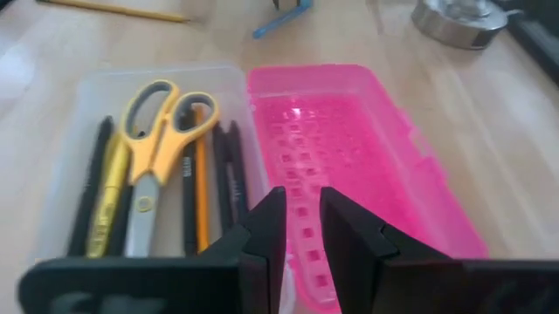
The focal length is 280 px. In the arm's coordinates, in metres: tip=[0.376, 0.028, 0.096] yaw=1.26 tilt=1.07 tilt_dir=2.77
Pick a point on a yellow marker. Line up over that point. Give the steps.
Yellow marker: pixel (98, 243)
Going straight down, the gripper lands at: (277, 284)
Offset right in the picture: about -0.115 m
Offset up in the picture: about 0.015 m
Picture right, in the arm's axes = (cos(yaw), sin(yaw)) = (cos(1.26), sin(1.26)) = (0.306, 0.952)
Picture up, in the arm's axes = (-sin(yaw), cos(yaw)) = (-0.952, 0.306)
Move = offset right * picture right + offset up * picture up = -0.115 * (0.306, 0.952) + 0.015 * (-0.952, 0.306) = (-0.049, -0.105) m
Target = tip + move = (0.376, 0.028) + (-0.049, -0.105) = (0.327, -0.077) m
Length of the move = sqrt((-0.049)^2 + (-0.105)^2) = 0.116 m
Lined up before moving (within 0.02 m)? 0.116 >= 0.02, so no
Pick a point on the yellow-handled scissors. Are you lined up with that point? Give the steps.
Yellow-handled scissors: pixel (155, 147)
Going straight down, the gripper lands at: (277, 284)
Offset right in the picture: about -0.097 m
Offset up in the picture: about 0.089 m
Picture right, in the arm's axes = (cos(yaw), sin(yaw)) = (cos(1.26), sin(1.26)) = (0.306, 0.952)
Picture up, in the arm's axes = (-sin(yaw), cos(yaw)) = (-0.952, 0.306)
Move = offset right * picture right + offset up * picture up = -0.097 * (0.306, 0.952) + 0.089 * (-0.952, 0.306) = (-0.114, -0.065) m
Target = tip + move = (0.376, 0.028) + (-0.114, -0.065) = (0.262, -0.037) m
Length of the move = sqrt((-0.114)^2 + (-0.065)^2) = 0.131 m
Lined up (within 0.02 m)? 0.131 >= 0.02, so no
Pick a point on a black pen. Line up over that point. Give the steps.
Black pen: pixel (82, 222)
Going straight down, the gripper lands at: (277, 284)
Offset right in the picture: about -0.129 m
Offset up in the picture: about 0.028 m
Picture right, in the arm's axes = (cos(yaw), sin(yaw)) = (cos(1.26), sin(1.26)) = (0.306, 0.952)
Picture up, in the arm's axes = (-sin(yaw), cos(yaw)) = (-0.952, 0.306)
Move = offset right * picture right + offset up * picture up = -0.129 * (0.306, 0.952) + 0.028 * (-0.952, 0.306) = (-0.066, -0.114) m
Target = tip + move = (0.376, 0.028) + (-0.066, -0.114) = (0.310, -0.086) m
Length of the move = sqrt((-0.066)^2 + (-0.114)^2) = 0.132 m
Lined up before moving (within 0.02 m)? 0.132 >= 0.02, so no
